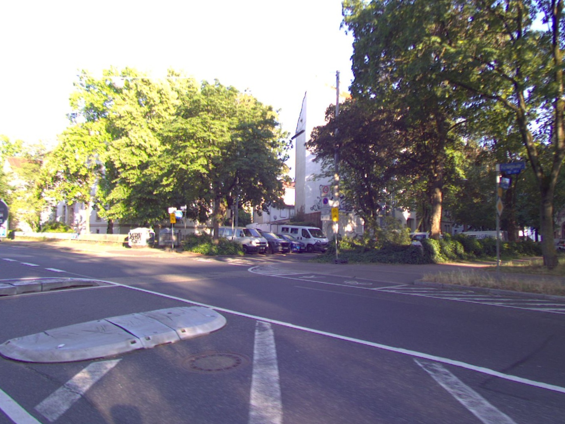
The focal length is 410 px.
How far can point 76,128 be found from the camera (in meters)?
38.9

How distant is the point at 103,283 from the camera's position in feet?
34.3

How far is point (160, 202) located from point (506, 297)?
30864mm

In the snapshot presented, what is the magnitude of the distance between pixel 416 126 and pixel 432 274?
7.70m

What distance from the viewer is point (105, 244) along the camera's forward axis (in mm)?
38028

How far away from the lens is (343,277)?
14.5 metres

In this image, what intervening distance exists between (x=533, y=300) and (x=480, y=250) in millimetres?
14144

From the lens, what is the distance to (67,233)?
172 feet

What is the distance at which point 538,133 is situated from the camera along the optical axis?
15.9 meters

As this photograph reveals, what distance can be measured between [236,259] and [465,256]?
1230 cm

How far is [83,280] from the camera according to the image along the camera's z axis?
10809 millimetres

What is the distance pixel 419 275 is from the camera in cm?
1398

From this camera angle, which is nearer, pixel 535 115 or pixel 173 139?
pixel 535 115

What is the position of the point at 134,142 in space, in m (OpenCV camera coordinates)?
(-12.14, -5.57, 33.64)

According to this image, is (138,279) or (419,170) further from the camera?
(419,170)

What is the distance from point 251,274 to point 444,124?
15.0 meters

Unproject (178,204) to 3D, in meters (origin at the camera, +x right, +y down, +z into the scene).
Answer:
(-8.86, -0.65, 34.82)

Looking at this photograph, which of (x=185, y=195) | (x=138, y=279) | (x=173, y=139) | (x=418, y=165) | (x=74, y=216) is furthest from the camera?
(x=74, y=216)

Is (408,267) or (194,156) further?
(194,156)

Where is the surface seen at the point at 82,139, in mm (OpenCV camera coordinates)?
(-19341, -6800, 39738)

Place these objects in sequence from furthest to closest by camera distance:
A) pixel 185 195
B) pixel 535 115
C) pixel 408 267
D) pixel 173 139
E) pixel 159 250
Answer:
1. pixel 185 195
2. pixel 159 250
3. pixel 173 139
4. pixel 408 267
5. pixel 535 115

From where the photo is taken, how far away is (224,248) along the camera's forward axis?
26932 mm

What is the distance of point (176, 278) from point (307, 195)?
42450mm
